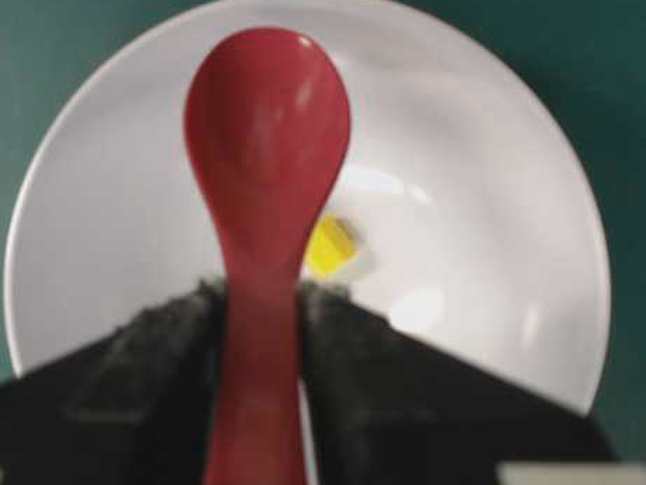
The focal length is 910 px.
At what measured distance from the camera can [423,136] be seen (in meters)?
0.275

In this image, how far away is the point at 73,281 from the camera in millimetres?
267

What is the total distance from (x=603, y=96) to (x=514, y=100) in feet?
0.219

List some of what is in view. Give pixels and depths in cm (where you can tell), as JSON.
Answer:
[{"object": "block", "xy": [332, 247], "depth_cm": 28.0}, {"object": "bowl", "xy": [114, 195], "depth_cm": 27.5}, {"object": "spoon", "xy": [268, 125]}]

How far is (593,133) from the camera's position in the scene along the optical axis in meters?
0.292

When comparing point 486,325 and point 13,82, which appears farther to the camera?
point 13,82

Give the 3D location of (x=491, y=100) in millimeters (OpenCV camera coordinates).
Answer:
(45, -38, 246)

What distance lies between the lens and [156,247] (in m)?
0.285

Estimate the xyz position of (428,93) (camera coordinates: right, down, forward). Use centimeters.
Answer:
(3.0, -4.3, 26.3)

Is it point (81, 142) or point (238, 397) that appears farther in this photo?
point (81, 142)

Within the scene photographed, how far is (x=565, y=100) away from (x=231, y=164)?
152mm

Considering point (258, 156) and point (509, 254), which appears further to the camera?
point (509, 254)

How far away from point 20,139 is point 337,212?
118 millimetres

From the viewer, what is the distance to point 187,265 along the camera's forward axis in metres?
0.287

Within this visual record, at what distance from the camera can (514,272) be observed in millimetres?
262

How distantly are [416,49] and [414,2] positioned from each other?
59mm

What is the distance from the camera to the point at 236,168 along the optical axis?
0.178m

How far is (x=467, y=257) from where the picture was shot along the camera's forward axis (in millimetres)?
274
